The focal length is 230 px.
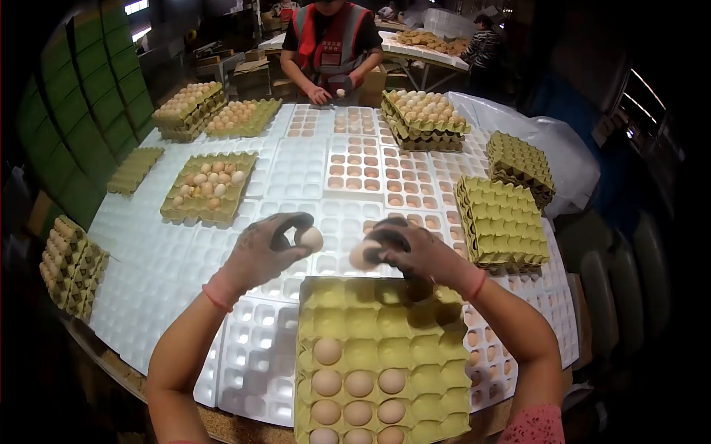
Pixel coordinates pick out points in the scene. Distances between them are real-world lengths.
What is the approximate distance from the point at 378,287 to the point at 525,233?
49.0 cm

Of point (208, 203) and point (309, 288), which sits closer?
point (309, 288)

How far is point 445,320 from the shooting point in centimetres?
34.0

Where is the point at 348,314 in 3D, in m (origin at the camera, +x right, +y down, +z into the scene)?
(0.005, 0.150, 0.333)

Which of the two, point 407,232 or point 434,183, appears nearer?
point 407,232

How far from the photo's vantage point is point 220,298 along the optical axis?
0.228 meters

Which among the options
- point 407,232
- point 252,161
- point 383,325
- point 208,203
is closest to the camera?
point 407,232

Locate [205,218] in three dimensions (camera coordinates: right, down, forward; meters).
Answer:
(-0.413, 0.001, 0.577)

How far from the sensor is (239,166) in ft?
2.200

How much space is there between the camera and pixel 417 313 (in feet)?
1.083

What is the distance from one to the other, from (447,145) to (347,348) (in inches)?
32.02

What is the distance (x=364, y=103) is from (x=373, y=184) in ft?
5.338

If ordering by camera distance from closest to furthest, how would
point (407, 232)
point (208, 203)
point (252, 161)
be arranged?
point (407, 232) → point (208, 203) → point (252, 161)

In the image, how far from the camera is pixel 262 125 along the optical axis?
81.2 centimetres

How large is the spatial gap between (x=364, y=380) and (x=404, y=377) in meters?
0.062

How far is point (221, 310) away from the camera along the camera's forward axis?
23.3cm

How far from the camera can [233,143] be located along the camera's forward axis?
2.642 feet

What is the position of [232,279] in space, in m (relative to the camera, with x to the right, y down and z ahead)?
(-0.135, 0.073, 0.241)

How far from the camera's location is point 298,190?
67.9 cm

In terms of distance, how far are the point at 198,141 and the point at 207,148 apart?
0.349 feet

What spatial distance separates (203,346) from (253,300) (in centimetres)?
26.5

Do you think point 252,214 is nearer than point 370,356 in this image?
No

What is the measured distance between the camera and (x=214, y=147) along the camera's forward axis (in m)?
0.788
